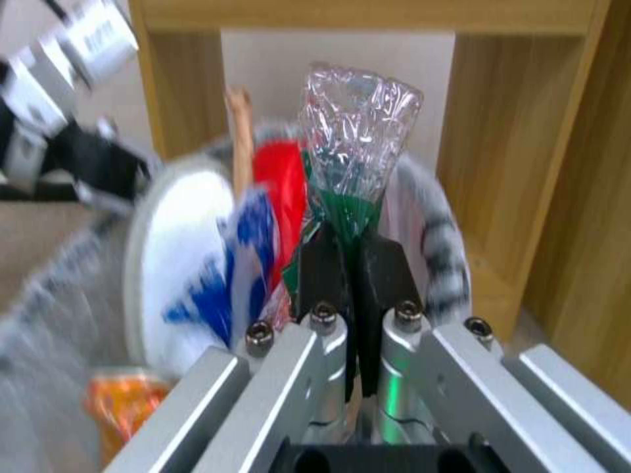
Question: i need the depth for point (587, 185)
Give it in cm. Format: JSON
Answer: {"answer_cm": 51.6}

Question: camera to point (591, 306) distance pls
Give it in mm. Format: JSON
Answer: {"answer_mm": 515}

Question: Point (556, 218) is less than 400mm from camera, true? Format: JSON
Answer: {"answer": false}

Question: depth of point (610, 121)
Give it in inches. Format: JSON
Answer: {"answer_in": 18.7}

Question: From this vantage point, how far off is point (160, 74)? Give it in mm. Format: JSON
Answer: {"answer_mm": 406}

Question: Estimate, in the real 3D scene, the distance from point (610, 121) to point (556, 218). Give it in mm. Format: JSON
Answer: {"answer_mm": 150}

